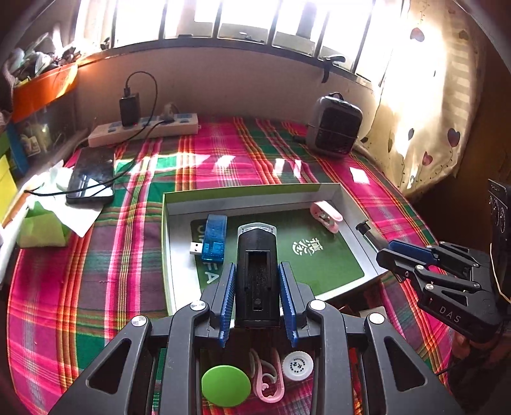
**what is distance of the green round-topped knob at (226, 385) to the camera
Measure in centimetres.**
9.5cm

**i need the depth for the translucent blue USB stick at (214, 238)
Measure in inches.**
7.6in

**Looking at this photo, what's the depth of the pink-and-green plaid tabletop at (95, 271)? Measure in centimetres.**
15.2cm

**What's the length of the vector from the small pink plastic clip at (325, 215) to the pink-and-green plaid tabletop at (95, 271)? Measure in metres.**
0.287m

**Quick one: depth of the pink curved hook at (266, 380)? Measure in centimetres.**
11.5cm

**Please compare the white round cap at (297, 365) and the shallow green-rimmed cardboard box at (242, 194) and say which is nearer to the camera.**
The white round cap

